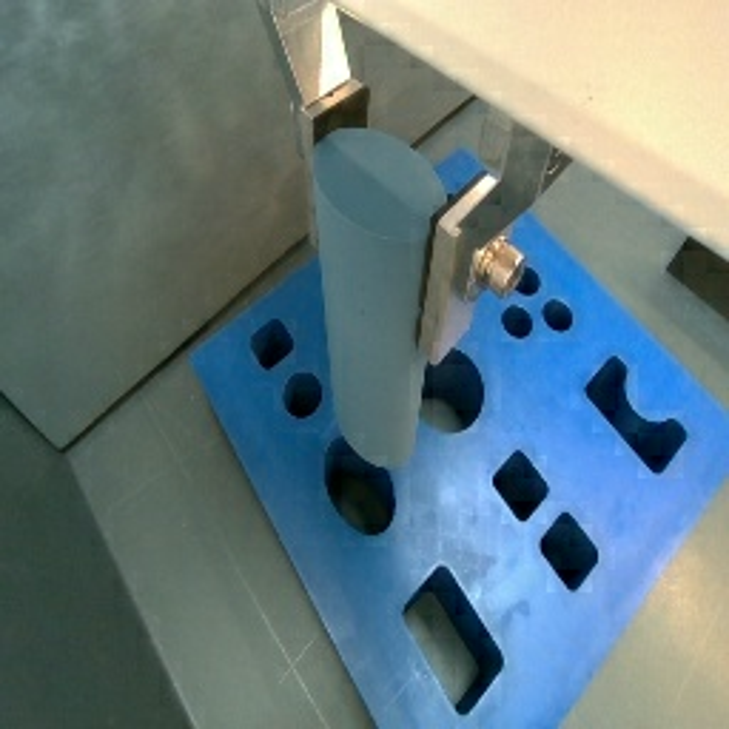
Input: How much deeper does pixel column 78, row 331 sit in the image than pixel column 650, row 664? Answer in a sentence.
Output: I'd say 0.042 metres.
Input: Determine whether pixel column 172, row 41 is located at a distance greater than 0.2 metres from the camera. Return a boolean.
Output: true
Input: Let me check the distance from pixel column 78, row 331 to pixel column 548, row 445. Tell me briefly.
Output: About 0.293 metres.
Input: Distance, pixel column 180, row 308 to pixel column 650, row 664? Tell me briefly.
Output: About 0.337 metres.
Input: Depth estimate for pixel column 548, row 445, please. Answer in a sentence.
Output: The camera is 0.243 metres from pixel column 548, row 445.
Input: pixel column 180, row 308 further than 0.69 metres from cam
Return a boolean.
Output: false
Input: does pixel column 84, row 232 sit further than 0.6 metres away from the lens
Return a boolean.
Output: false
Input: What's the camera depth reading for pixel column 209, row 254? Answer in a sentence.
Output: I'd estimate 0.324 metres.
